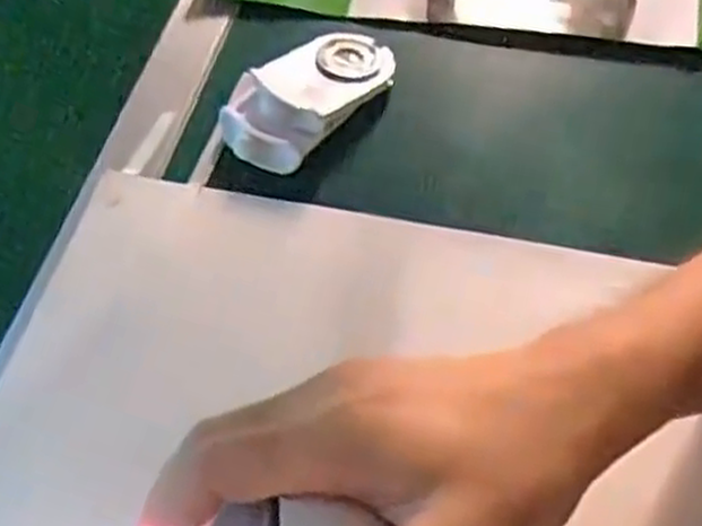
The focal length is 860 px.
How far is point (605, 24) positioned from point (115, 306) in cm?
33.9

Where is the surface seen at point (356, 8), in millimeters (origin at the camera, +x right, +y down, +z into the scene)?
(4, -164, 555)

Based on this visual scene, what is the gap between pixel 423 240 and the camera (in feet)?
1.492

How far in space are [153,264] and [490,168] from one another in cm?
21.8

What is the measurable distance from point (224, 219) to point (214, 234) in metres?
0.010

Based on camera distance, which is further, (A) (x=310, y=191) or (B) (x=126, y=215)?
(A) (x=310, y=191)

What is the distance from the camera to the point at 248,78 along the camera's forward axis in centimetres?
50.6

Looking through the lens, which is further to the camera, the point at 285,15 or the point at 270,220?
the point at 285,15

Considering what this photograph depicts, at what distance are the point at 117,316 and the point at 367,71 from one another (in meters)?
0.203

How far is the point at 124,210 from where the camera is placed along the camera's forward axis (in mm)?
486

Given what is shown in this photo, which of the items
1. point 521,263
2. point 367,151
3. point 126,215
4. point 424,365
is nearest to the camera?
point 424,365

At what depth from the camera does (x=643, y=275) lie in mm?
436

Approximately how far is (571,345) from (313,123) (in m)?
0.238

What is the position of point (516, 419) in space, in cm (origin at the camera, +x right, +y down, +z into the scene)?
(4.8, 4.6, 25.3)

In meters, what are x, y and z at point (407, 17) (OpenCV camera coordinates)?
(0.036, -0.156, 0.549)

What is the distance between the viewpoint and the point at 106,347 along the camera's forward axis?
478mm

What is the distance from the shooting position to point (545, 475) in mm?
247

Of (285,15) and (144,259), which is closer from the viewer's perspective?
(144,259)

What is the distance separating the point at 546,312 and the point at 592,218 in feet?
0.469

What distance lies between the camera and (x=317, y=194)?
558 millimetres

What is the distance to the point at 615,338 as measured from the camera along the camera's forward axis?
0.918 feet

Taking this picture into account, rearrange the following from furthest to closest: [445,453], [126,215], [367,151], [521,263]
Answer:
[367,151], [126,215], [521,263], [445,453]

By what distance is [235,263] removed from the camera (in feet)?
1.555
